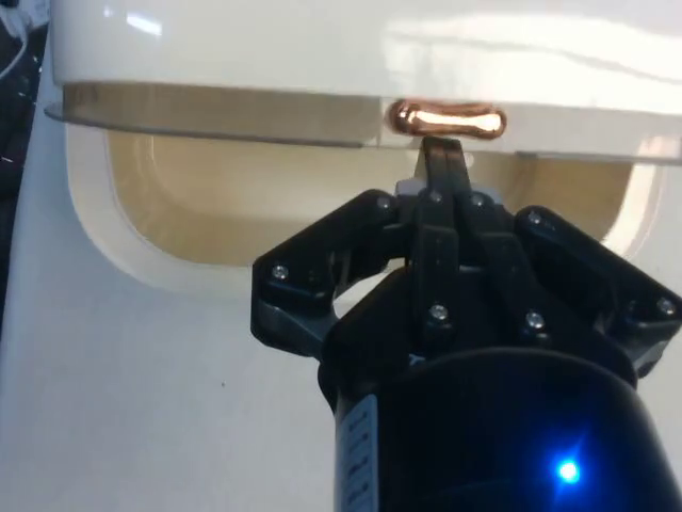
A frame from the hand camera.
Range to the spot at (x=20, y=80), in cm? 121.1 cm.
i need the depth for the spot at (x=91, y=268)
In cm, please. 52.4 cm.
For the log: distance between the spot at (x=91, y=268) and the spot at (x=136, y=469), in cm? 18.4 cm.
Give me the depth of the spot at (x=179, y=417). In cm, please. 56.2 cm.
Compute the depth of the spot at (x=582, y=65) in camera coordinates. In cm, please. 25.8 cm.
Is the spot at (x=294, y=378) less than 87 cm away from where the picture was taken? Yes.
